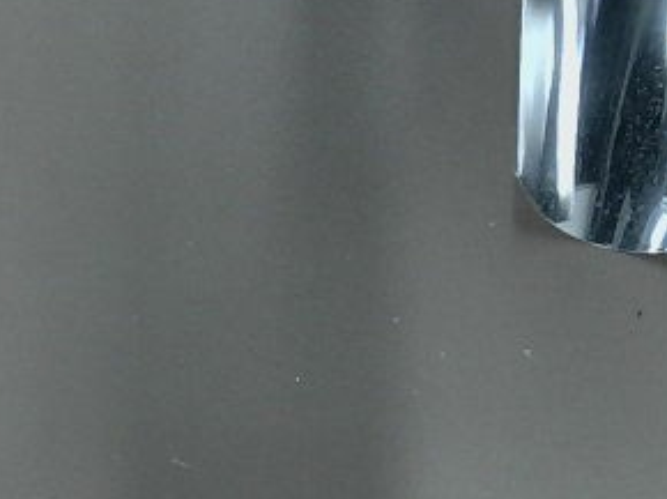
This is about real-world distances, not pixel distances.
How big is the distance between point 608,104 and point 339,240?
0.10 metres

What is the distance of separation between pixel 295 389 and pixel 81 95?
12.0 centimetres

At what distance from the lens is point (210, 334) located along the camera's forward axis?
1.159 ft

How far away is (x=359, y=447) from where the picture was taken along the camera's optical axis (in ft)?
1.13

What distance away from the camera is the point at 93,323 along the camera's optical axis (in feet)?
1.18

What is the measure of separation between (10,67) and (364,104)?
0.12 m

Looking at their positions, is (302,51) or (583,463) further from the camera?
(302,51)

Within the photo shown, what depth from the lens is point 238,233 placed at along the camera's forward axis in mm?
354

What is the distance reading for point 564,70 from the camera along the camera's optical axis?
0.32m

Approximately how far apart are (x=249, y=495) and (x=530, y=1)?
0.18 m

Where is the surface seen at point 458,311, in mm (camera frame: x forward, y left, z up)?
(342, -41, -20)

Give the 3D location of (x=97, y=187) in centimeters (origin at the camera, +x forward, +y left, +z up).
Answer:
(36.2, 7.7, 2.0)

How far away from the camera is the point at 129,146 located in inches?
14.21

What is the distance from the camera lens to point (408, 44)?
35.0cm

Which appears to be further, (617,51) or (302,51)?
(302,51)

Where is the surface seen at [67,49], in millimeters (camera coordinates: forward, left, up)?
(366, 87, 66)

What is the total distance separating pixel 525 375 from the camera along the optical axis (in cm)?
33.8

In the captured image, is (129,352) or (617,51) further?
(129,352)

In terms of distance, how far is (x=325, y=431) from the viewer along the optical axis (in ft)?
1.14

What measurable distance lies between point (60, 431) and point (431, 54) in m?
0.17

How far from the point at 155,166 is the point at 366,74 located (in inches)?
2.98
